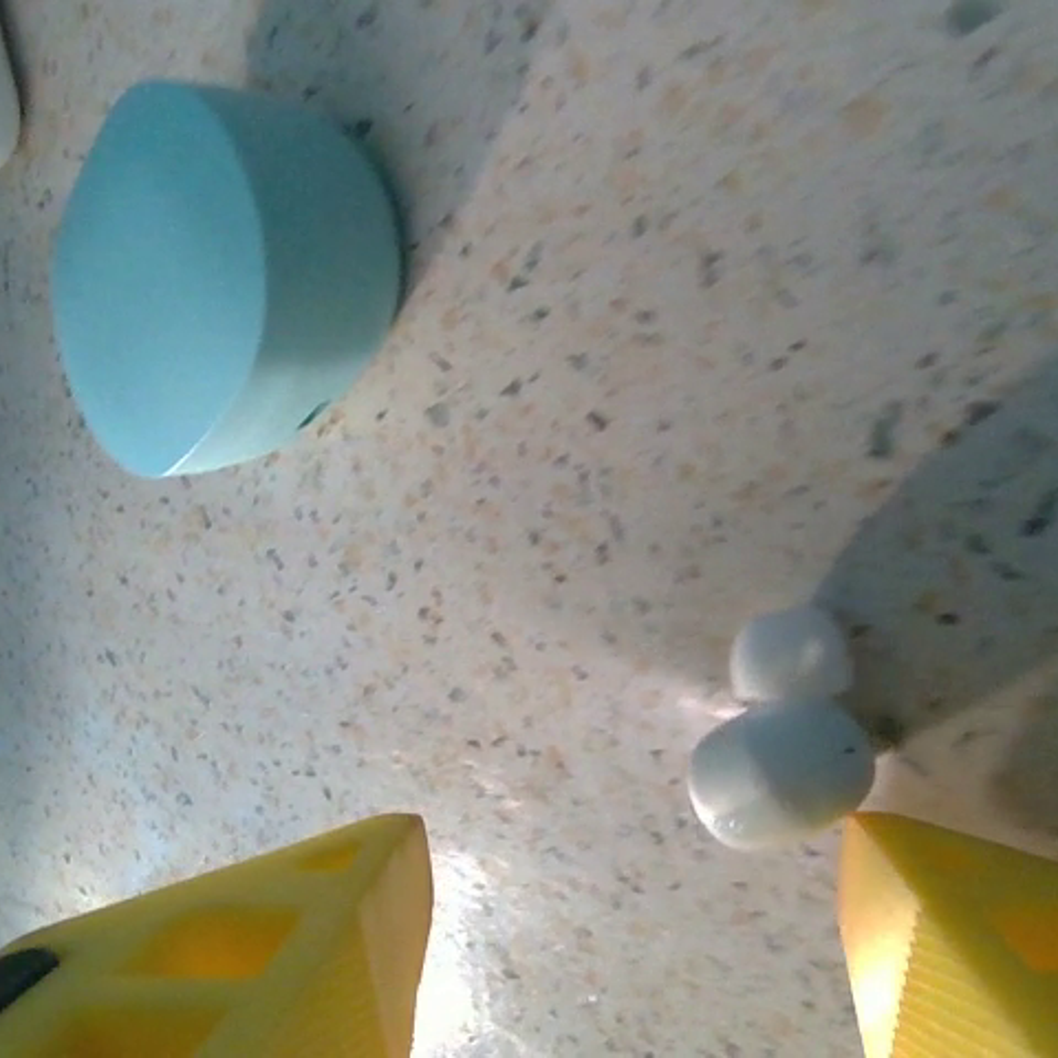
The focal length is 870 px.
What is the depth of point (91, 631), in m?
0.21
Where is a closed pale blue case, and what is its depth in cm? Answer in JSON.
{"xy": [221, 276], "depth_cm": 10.0}
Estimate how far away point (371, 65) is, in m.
0.11
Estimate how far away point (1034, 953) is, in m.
0.07
